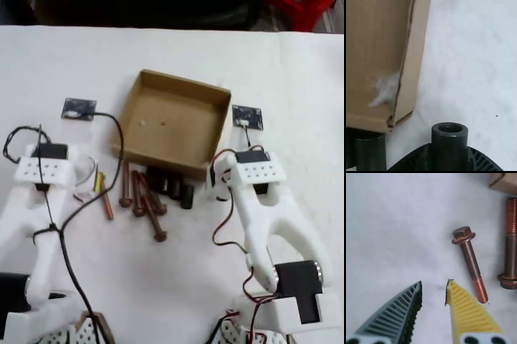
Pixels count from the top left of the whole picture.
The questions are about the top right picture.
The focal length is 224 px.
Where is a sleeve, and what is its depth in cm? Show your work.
Position in the image: (449, 142)
Opposite edges: (430, 160), (470, 158)
Span in pixels = √((470 − 430)² + (160 − 158)²) = 40 px
True span ≈ 2.1 cm
Distance from the camera = focal length × true span / span in pixels = 224 × 2.1 / 40 = 11.8 cm
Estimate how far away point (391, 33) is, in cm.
12.0
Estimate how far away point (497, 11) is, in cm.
11.3
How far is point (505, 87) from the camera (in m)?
0.122
